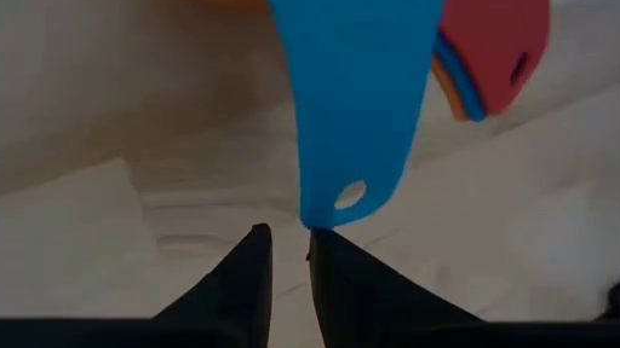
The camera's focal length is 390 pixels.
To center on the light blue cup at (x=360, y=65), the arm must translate right.
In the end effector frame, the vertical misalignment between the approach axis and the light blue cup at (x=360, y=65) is 49 mm up.
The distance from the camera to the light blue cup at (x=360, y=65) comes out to 81 mm.
